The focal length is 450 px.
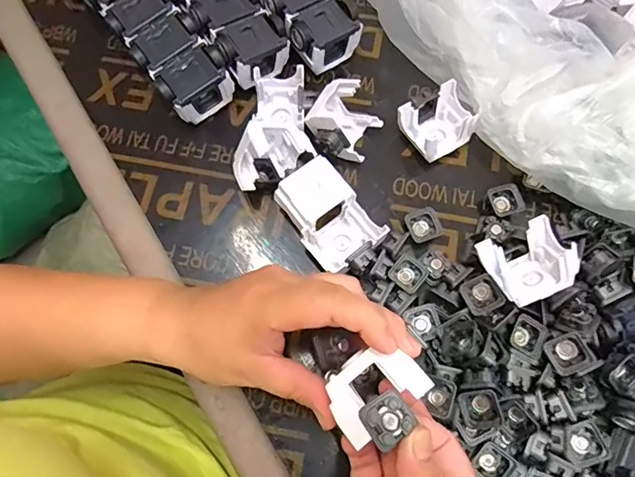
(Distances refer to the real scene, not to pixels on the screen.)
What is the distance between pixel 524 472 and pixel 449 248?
0.174 meters

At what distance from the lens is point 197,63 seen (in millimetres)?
389

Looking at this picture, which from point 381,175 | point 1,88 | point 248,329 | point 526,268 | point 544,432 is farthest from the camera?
point 1,88

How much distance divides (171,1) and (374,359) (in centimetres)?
35.9

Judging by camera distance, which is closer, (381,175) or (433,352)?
(433,352)

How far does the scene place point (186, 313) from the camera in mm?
270

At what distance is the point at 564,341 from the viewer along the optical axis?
0.339m

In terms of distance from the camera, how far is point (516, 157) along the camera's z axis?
36.5cm

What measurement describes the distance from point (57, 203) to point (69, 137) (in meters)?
0.691

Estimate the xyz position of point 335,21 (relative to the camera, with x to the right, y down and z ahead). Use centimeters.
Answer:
(1.7, -19.5, 40.6)

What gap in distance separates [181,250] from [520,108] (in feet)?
0.984

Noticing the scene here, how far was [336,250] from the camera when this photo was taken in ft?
1.256

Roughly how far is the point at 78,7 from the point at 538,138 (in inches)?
18.12

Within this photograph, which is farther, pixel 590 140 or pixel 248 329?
pixel 590 140

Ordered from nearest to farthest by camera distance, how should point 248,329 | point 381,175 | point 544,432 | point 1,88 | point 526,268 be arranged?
1. point 248,329
2. point 544,432
3. point 526,268
4. point 381,175
5. point 1,88

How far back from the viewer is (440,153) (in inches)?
15.75

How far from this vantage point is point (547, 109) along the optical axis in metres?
0.343

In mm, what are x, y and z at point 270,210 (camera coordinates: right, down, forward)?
(-41, -24, 395)

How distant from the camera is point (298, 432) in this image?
13.57 inches

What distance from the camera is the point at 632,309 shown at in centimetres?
35.2

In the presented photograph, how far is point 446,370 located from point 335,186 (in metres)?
0.165

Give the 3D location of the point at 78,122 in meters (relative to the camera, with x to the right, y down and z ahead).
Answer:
(-0.212, -0.102, 0.400)

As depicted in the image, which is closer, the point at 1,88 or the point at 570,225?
the point at 570,225
